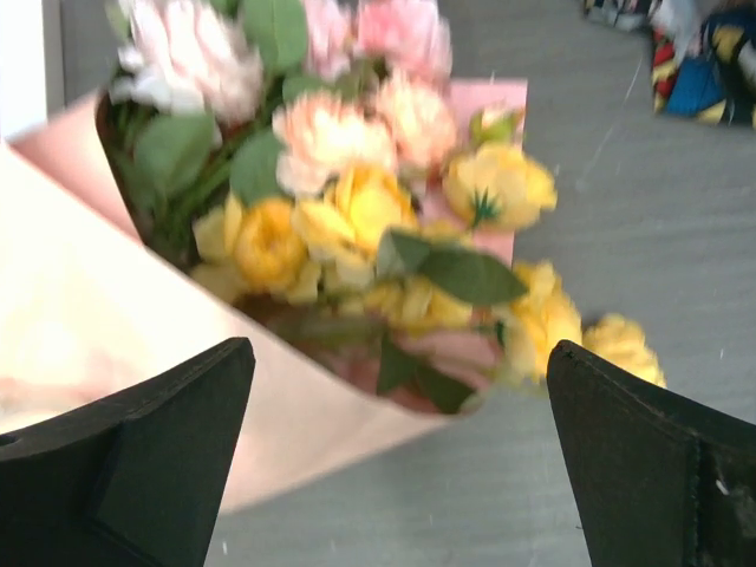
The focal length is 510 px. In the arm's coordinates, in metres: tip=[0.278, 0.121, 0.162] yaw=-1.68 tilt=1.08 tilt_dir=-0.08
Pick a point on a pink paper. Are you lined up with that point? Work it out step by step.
Pink paper: pixel (45, 288)
Spot straight below the gripper: (414, 372)
Offset right in the image ~ -0.142 m
Offset up in the image ~ 0.029 m
Image right, in the arm's axes = (cos(yaw), sin(yaw)) = (cos(-1.68), sin(-1.68)) = (-0.109, -0.994)
Image up, in the arm's axes = (-sin(yaw), cos(yaw)) = (0.994, -0.109)
Move = offset right * image right + offset up * image up = -0.142 * (-0.109, -0.994) + 0.029 * (0.994, -0.109) = (0.044, 0.138) m
Goal = tip + move = (0.278, 0.121) + (0.044, 0.138) = (0.322, 0.259) m
Length of the move = sqrt(0.044**2 + 0.138**2) = 0.145 m
Lined up (within 0.02 m)? 0.145 >= 0.02, so no
